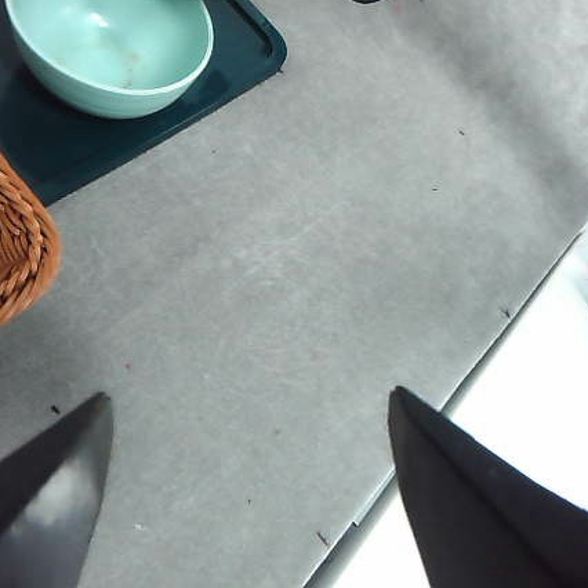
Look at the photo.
the bowl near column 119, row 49 side relative to gripper (left/right) = left
distance camera to the bowl (metres) = 0.430
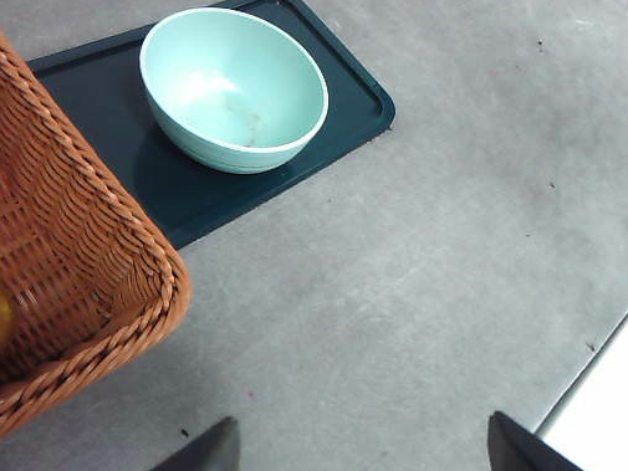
the bowl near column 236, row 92 side relative to gripper (left/right) = left
distance camera to the bowl (metres) = 0.430
